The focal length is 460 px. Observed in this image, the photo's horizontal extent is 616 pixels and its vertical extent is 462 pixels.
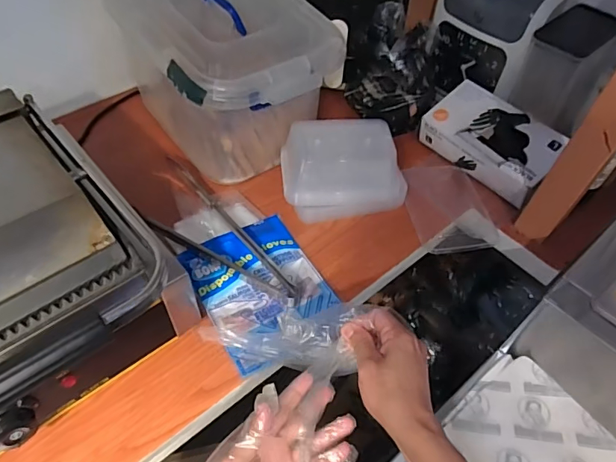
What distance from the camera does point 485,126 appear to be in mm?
744

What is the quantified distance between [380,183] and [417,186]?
0.099 m

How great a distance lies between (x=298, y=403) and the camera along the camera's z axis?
1.384ft

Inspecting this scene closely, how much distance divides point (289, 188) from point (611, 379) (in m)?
0.503

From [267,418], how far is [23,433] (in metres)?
0.251

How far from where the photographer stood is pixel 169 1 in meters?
0.670

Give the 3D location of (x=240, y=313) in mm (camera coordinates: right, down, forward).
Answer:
(-89, 109, 589)

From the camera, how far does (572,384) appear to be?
1.981ft

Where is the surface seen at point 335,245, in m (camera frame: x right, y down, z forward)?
(0.040, 0.025, 0.671)

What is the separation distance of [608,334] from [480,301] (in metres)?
0.594

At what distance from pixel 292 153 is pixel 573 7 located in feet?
1.637

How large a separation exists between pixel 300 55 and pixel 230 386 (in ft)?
1.427

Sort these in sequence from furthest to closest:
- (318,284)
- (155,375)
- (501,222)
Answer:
1. (501,222)
2. (318,284)
3. (155,375)

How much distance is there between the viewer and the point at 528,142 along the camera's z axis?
2.356 feet

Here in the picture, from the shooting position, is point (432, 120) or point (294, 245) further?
point (432, 120)

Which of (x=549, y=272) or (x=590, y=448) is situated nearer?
(x=590, y=448)

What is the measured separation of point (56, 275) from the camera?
0.425 metres

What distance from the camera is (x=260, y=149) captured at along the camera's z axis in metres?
0.727

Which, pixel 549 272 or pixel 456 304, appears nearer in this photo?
pixel 549 272

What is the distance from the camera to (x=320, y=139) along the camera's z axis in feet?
2.177

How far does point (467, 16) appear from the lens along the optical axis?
0.765 meters

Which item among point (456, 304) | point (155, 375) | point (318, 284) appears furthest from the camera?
point (456, 304)

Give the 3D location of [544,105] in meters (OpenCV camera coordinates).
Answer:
(0.392, -0.204, 0.780)
